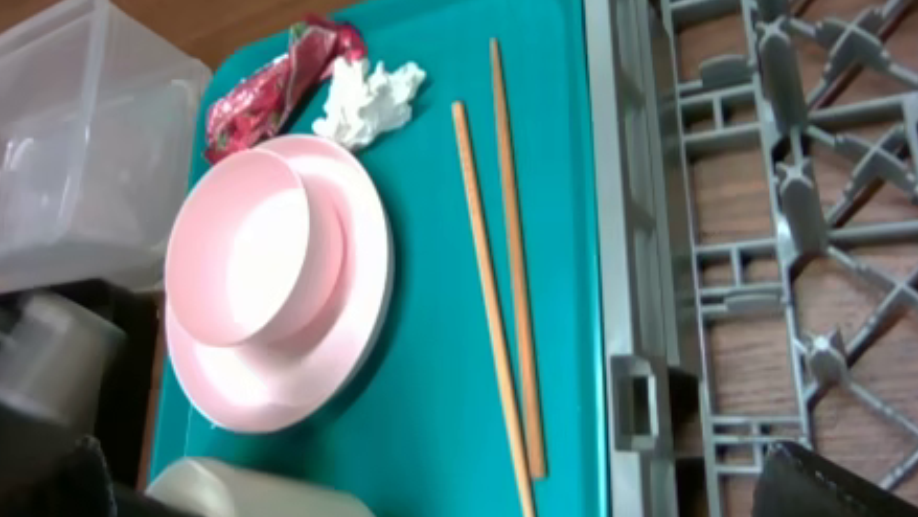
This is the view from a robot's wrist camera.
**In a per-half count of items, which half's total, right or left, does the grey rack @ x=655, y=227 not add to?
(a) right (b) left**
(b)

**If the camera pans left, does the pink plate @ x=256, y=386 leave the frame earlier or later than whatever is at the centre right now?
(a) later (b) earlier**
(a)

